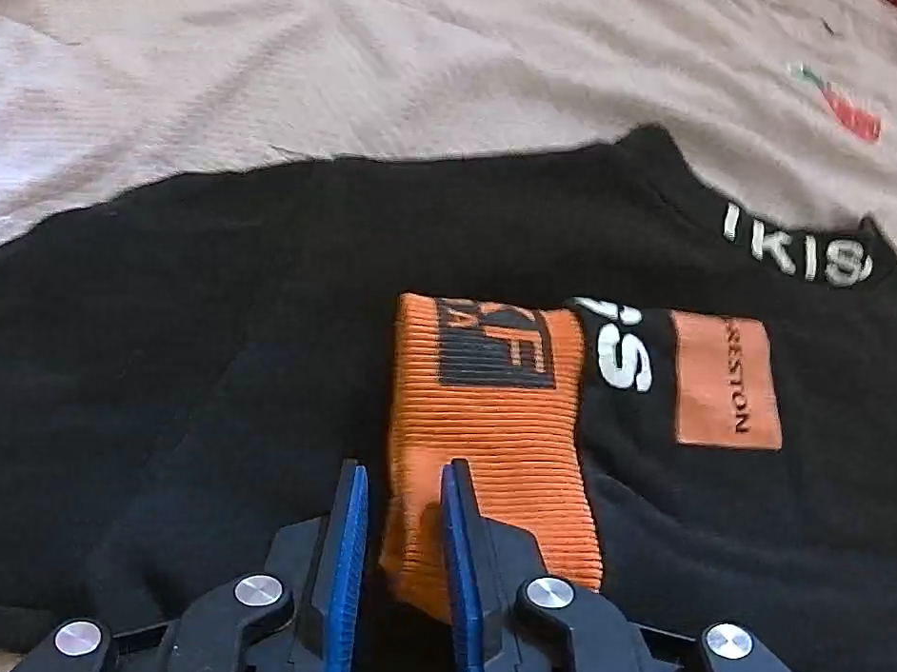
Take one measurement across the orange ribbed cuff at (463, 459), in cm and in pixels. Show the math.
True size ≈ 4.7 cm
Opposite edges: (386, 455), (579, 466)
Size in pixels = √((579 − 386)² + (466 − 455)²) = 193 px
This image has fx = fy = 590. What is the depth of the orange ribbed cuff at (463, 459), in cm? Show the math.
Distance from the camera = focal length × true size / size in pixels = 590 × 4.7 / 193 = 14.4 cm
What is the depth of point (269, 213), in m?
0.180
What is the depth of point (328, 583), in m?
0.078
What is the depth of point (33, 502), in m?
0.123
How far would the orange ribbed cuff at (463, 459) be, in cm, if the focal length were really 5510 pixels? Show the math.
Distance from the camera = focal length × true size / size in pixels = 5510 × 4.7 / 193 = 134.2 cm
